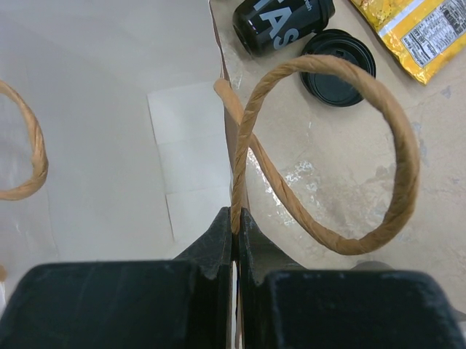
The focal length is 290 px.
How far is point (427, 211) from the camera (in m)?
0.43
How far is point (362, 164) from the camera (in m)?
0.42
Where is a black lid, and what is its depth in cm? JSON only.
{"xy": [336, 92], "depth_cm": 38.2}
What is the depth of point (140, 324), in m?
0.03
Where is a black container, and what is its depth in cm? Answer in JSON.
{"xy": [266, 25], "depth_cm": 32.3}
